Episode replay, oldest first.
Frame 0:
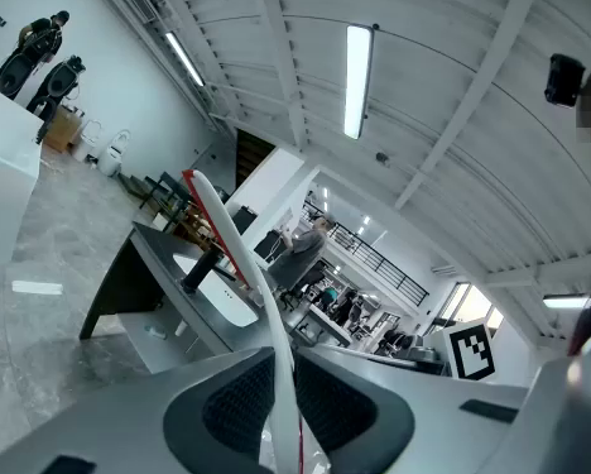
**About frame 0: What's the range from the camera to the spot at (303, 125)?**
2.94 meters

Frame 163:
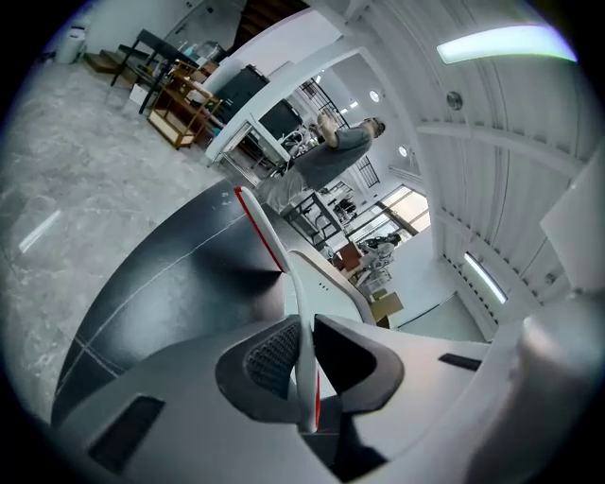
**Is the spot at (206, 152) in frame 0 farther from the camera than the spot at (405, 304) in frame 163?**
yes

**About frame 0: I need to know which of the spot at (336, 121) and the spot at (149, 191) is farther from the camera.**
the spot at (149, 191)

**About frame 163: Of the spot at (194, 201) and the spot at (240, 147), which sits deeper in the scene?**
the spot at (240, 147)

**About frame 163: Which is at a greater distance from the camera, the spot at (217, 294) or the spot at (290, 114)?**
the spot at (290, 114)

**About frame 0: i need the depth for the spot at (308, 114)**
2.61 meters

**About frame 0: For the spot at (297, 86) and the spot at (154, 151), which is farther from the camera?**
the spot at (154, 151)

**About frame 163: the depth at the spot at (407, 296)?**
3.60 meters

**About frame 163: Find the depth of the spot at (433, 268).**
3.43 meters

